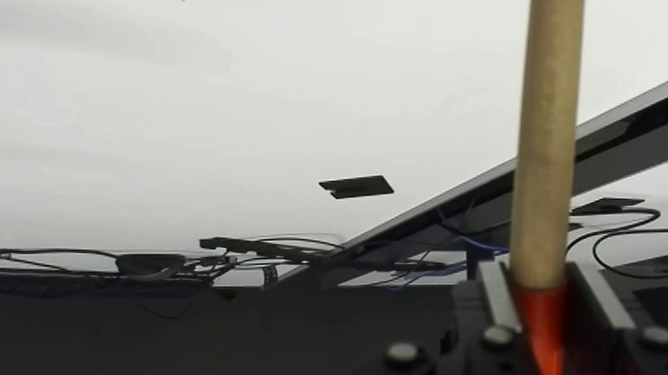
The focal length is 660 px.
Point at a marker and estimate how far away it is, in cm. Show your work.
Pixel: (547, 131)
Edge pixels: (518, 144), (575, 147)
Span in the image = √((575 − 518)² + (147 − 144)²) = 57 px
Physical span ≈ 1.3 cm
Distance = focal length × physical span ÷ span in the image = 660 × 1.3 ÷ 57 = 15.1 cm
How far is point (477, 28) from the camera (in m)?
0.436
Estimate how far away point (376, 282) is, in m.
1.606
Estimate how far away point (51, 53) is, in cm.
42.7
